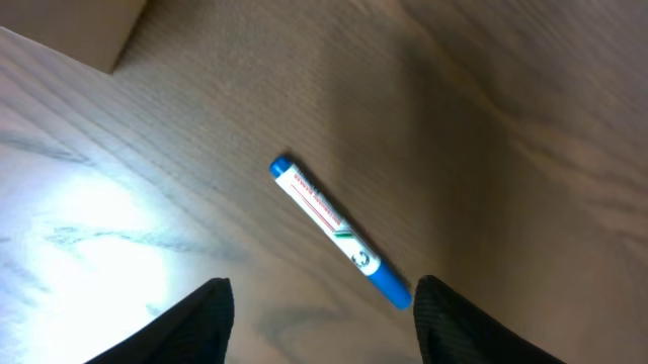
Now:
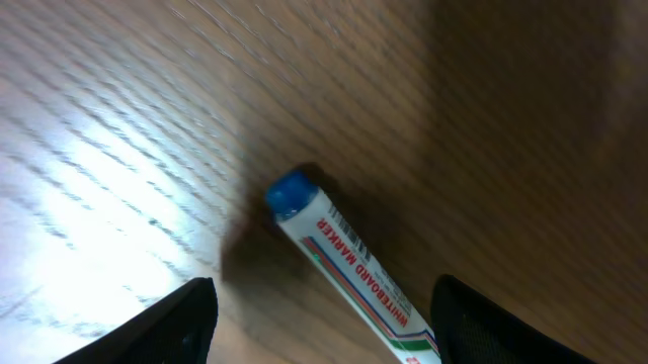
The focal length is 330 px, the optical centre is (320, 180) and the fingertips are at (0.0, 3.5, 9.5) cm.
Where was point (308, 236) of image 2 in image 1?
[289, 183]
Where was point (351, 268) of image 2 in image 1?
[310, 197]
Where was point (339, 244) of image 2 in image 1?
[304, 185]
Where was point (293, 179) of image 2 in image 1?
[279, 160]
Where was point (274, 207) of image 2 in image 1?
[272, 172]
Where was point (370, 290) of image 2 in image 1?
[320, 208]
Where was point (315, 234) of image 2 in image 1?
[292, 181]
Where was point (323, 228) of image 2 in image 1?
[296, 178]
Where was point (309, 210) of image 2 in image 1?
[289, 171]
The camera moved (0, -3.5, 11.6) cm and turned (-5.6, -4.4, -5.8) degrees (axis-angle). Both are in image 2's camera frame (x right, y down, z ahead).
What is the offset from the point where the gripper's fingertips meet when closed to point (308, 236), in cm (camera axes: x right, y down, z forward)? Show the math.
Same point in image 1: (289, 183)
Lens distortion: small
Without the rotation = (289, 183) rotated by (5.6, 4.4, 5.8) degrees = (316, 149)
Disparity in y = 149 - 236 = -87 px
Pixels from centre = 149 - 180 = -31 px
Depth = (focal length · move down - pixels from centre · move ahead) / disparity = (330 · (-3.5) - (-31) · 11.6) / (-87) = (-1155 - (-359.6)) / (-87) = -795.4 / (-87) = 9.1 cm
Right of the camera = (x - centre x) · depth / focal length = (308 - 320) · 9.1 / 330 = -0.3 cm
Down from the camera = (y - centre y) · depth / focal length = (236 - 180) · 9.1 / 330 = 1.5 cm
From the fingertips = (right, down, depth) - fingertips = (-0.3, 1.5, 9.1) - (0.0, 3.5, 9.5) = (-0.3, -2.0, -0.4) cm
Would the fingertips close on that exact spot? no
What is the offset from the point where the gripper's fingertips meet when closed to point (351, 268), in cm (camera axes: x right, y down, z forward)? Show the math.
Same point in image 1: (310, 197)
Lens distortion: small
Without the rotation = (310, 197) rotated by (5.6, 4.4, 5.8) degrees = (335, 165)
Disparity in y = 165 - 268 = -103 px
Pixels from centre = 165 - 180 = -15 px
Depth = (focal length · move down - pixels from centre · move ahead) / disparity = (330 · (-3.5) - (-15) · 11.6) / (-103) = (-1155 - (-174)) / (-103) = -981 / (-103) = 9.5 cm
Right of the camera = (x - centre x) · depth / focal length = (351 - 320) · 9.5 / 330 = 0.9 cm
Down from the camera = (y - centre y) · depth / focal length = (268 - 180) · 9.5 / 330 = 2.5 cm
From the fingertips = (right, down, depth) - fingertips = (0.9, 2.5, 9.5) - (0.0, 3.5, 9.5) = (0.9, -1.0, 0.0) cm
Would the fingertips close on that exact spot? yes
